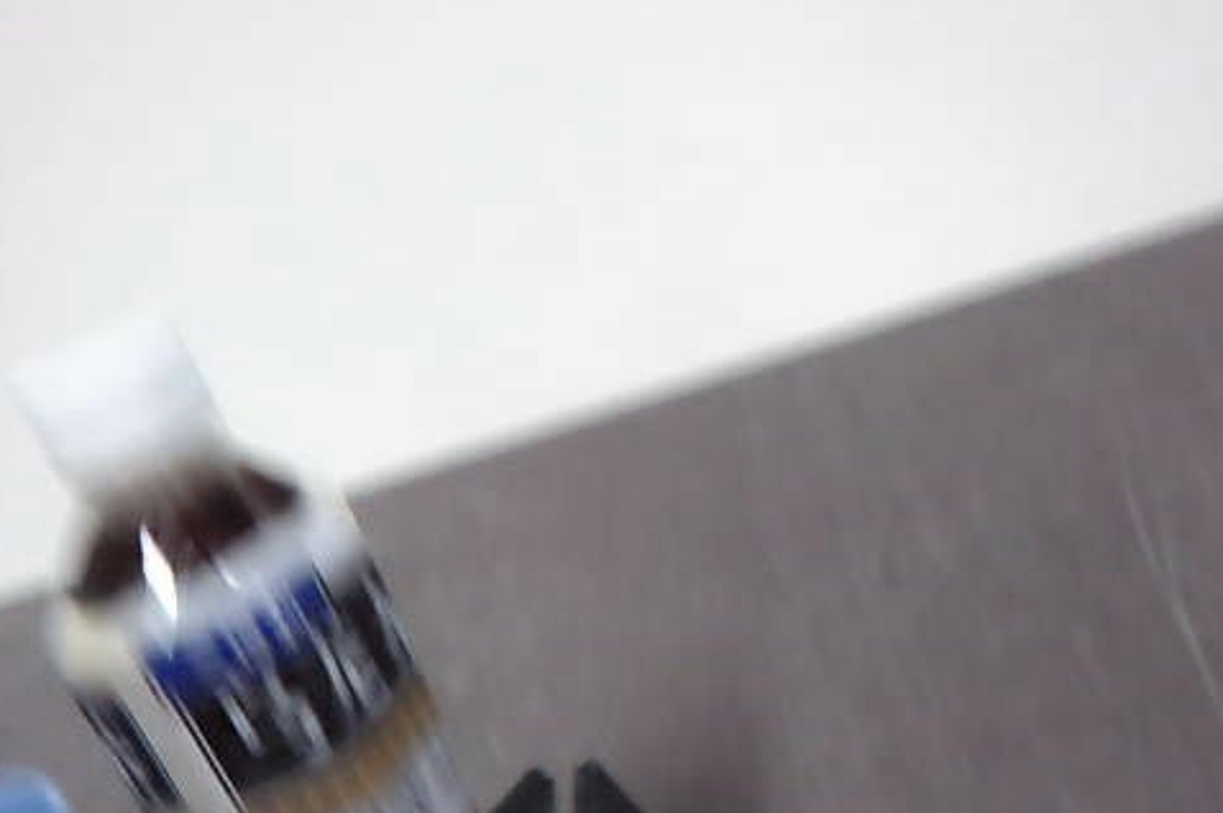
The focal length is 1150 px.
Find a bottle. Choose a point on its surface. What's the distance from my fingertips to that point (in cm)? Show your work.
Where the fingertips would meet: pixel (567, 804), depth ≈ 12.3 cm
Bottle: pixel (226, 645), depth ≈ 20.3 cm
Forward = object depth - fingertip depth = 20.3 - 12.3 = 8.0 cm
Right of the fingertips ≈ -5.9 cm
Down from the fingertips ≈ -0.9 cm
Total distance = √(forward² + right² + down²) = √(8.0² + (-5.9)² + (-0.9)²) = 10.0 cm
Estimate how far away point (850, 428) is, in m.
0.60
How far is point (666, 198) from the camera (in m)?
0.67
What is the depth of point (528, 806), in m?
0.11
